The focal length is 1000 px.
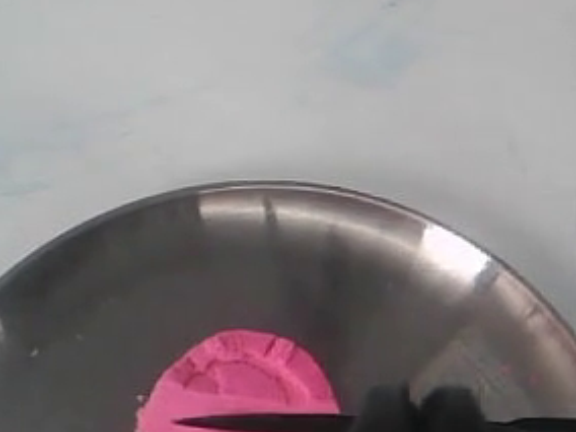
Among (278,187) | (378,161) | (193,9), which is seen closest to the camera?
(278,187)

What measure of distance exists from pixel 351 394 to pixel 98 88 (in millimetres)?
198

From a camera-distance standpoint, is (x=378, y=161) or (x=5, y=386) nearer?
(x=5, y=386)

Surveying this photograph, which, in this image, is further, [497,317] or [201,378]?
[497,317]

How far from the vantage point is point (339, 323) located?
0.414m

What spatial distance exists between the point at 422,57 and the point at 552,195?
0.109 meters

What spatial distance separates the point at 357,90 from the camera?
0.509 m

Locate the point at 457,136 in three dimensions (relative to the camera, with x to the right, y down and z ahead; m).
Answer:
(0.085, -0.040, 0.494)

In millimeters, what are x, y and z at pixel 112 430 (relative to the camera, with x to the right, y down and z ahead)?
(-63, 78, 377)

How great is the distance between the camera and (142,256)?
1.373 ft

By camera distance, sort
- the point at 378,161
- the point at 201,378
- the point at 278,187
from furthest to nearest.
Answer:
the point at 378,161
the point at 278,187
the point at 201,378

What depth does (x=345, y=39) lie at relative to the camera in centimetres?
53.2

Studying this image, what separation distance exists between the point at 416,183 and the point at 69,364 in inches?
7.02

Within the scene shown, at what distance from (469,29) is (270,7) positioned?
0.111 metres

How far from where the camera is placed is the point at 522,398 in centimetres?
40.0

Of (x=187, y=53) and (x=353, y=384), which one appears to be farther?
(x=187, y=53)

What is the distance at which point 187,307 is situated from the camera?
41.1cm

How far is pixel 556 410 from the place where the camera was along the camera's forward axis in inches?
15.57

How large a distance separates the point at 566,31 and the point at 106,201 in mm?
280

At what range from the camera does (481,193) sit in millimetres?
472

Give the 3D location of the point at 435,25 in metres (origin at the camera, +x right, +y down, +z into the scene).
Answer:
(0.081, -0.106, 0.548)

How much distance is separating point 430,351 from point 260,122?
0.478ft

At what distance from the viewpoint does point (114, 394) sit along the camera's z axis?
15.18 inches
